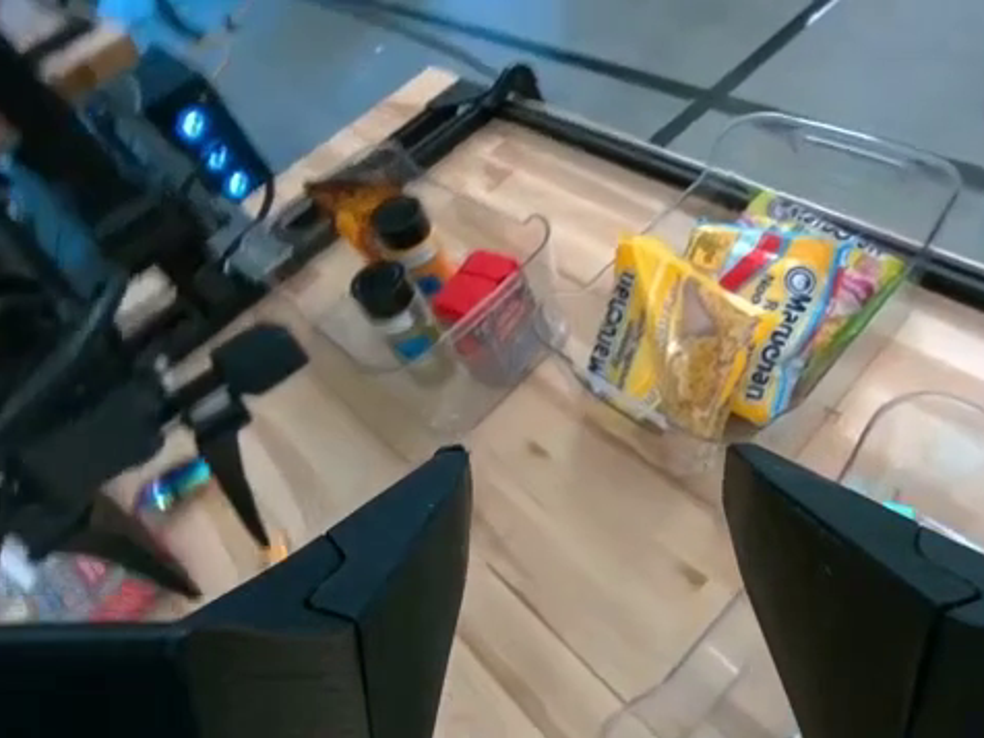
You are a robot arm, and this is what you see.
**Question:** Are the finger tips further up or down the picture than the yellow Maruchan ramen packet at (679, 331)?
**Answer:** The finger tips are further down in the picture.

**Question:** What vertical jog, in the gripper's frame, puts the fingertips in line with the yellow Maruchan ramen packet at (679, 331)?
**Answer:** The gripper should go 0.067 m down.

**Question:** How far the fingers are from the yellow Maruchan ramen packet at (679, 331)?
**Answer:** About 0.308 m straight-line.

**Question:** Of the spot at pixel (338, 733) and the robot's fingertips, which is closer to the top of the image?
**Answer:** The robot's fingertips are closer to the top edge than the spot at pixel (338, 733).

